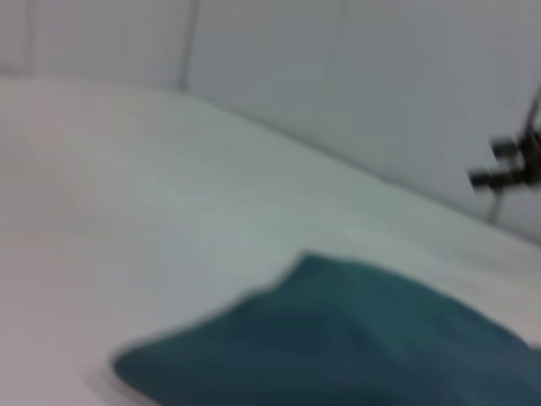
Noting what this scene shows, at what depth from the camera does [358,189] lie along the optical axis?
0.804 meters

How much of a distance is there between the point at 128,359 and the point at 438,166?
73.0cm

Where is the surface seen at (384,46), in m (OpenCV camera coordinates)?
(0.214, -0.288, 0.928)

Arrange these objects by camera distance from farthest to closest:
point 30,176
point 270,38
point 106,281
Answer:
point 270,38
point 30,176
point 106,281

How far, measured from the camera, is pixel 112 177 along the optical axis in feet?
1.912

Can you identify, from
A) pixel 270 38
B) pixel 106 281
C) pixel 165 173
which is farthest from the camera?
pixel 270 38

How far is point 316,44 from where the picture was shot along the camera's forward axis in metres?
1.009

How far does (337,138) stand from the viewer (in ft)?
3.306

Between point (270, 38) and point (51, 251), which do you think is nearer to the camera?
point (51, 251)

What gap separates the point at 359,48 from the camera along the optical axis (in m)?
0.957

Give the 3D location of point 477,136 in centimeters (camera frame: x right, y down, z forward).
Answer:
(34.9, -11.5, 85.4)

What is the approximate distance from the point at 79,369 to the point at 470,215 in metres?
0.702

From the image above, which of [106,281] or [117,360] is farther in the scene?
[106,281]

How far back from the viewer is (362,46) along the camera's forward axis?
3.126 feet

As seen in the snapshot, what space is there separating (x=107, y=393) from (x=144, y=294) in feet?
0.342

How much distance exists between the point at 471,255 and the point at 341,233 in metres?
0.180

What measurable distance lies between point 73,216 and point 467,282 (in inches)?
16.18

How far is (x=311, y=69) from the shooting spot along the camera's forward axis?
3.357 feet

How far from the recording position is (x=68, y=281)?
37.5 cm

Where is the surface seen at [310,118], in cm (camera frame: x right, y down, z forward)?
(9.3, -17.7, 103.8)

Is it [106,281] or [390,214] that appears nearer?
[106,281]

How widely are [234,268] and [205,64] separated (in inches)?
32.68

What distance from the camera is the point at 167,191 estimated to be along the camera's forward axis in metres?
0.585
